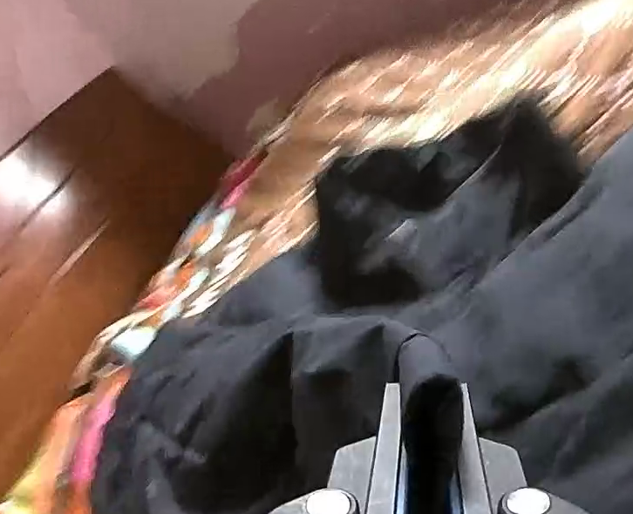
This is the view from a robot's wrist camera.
please estimate depth for the point at (x=10, y=320)
Use inches. A rough figure will do. -> 39 in
What is the true 3D distance from the point at (x=411, y=132) to the point at (x=97, y=162)? Use inches. A rough figure will do. -> 36 in
Tell me if the point at (x=411, y=132) is nearer to the camera than 50 in. -> Yes
How far back from the lens is the point at (x=364, y=266)? Use inches. A rough figure will do. -> 17 in
Need depth of the point at (x=97, y=162) from the camera. Use inches. A rough figure will do. -> 48 in
Is it more than 10 in from the camera to the point at (x=420, y=300)? -> Yes
Quick one: the point at (x=225, y=213) or the point at (x=135, y=185), which is farther out from the camera? -> The point at (x=135, y=185)
